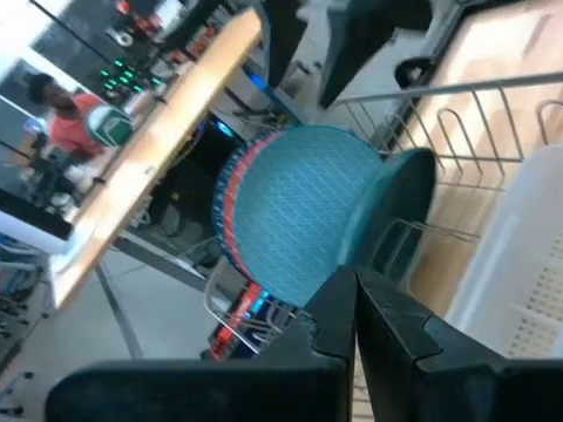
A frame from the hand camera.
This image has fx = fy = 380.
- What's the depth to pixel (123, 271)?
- 3.38 m
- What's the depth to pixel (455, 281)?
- 0.39 m
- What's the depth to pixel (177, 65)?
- 2.58 m
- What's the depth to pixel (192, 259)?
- 2.37 m
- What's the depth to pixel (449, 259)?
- 0.41 m
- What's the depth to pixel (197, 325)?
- 2.17 m
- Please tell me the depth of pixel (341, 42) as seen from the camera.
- 0.27 m
